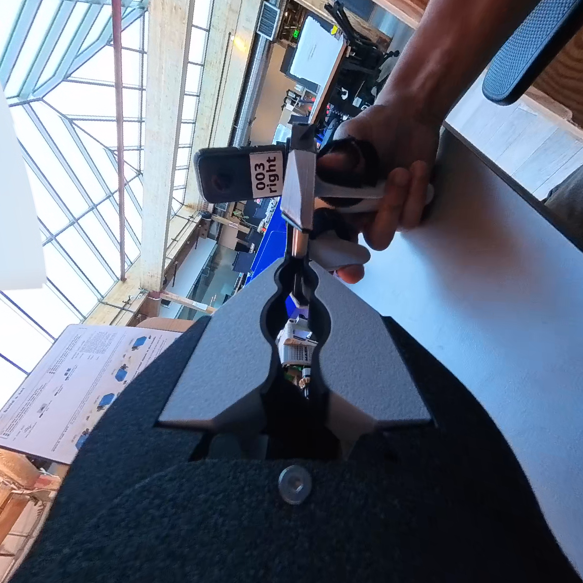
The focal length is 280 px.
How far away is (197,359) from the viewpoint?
0.264ft

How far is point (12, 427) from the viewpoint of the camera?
23.48 inches

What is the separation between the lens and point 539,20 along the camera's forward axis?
0.24 metres

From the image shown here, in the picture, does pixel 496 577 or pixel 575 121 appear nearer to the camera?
pixel 496 577

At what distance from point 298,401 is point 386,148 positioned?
208 mm

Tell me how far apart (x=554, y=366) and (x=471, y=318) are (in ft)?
0.15

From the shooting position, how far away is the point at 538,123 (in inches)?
40.92

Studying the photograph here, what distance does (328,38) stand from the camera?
3202 millimetres

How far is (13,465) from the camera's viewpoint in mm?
4115

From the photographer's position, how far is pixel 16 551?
4.90 m

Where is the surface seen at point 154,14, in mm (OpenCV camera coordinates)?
(-2009, -4089, 4165)

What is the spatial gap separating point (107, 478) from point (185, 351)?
0.03 m

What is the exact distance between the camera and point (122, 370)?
24.31 inches

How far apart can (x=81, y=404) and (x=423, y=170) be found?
0.73 meters

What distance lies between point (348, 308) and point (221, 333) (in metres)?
0.04

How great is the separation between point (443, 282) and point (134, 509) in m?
0.19

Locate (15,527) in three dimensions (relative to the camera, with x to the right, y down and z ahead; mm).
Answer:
(-4802, 4134, 4990)

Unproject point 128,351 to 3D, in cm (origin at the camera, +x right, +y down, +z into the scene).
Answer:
(-37.0, 13.8, 64.6)

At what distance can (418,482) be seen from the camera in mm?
49

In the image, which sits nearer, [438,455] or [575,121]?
[438,455]
